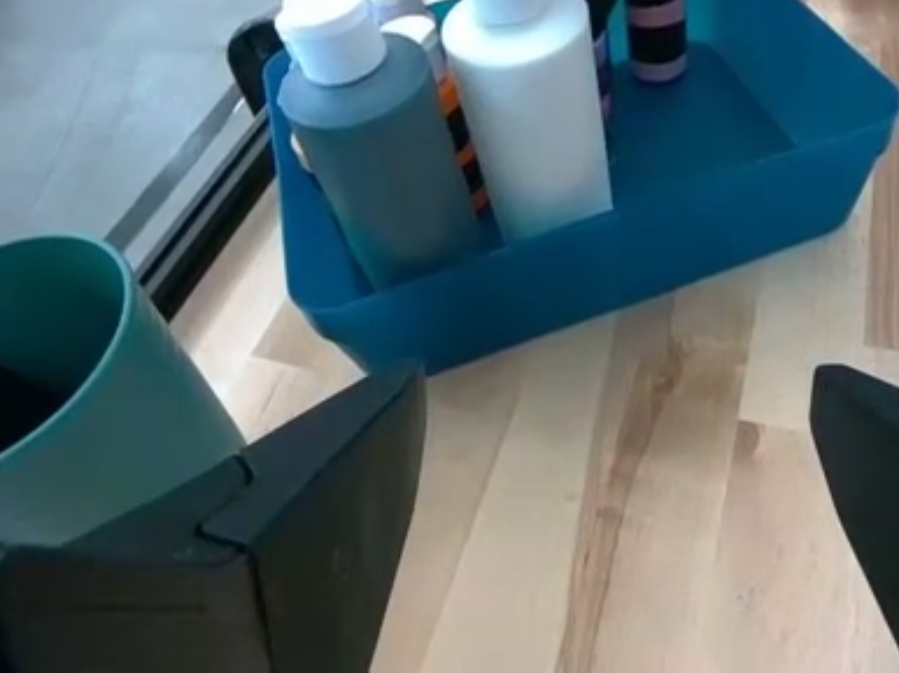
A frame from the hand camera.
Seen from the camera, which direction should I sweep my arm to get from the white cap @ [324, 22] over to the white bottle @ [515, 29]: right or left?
right
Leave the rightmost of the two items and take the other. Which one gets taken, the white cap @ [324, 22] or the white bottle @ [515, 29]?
the white cap
